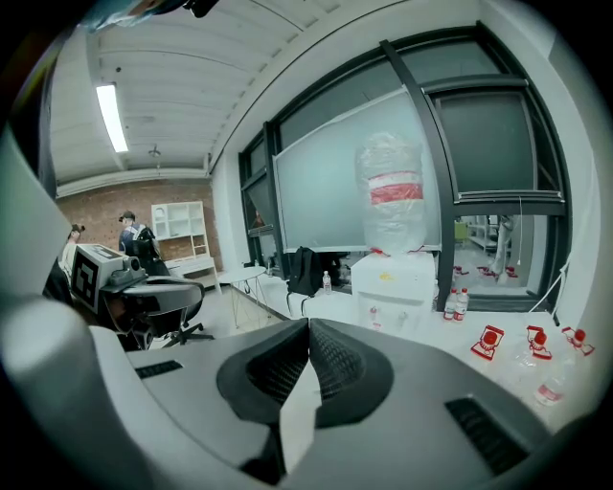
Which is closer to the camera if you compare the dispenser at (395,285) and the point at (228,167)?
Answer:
dispenser at (395,285)
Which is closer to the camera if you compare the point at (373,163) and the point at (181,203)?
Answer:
point at (373,163)
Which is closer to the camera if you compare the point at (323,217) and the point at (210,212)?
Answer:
point at (323,217)
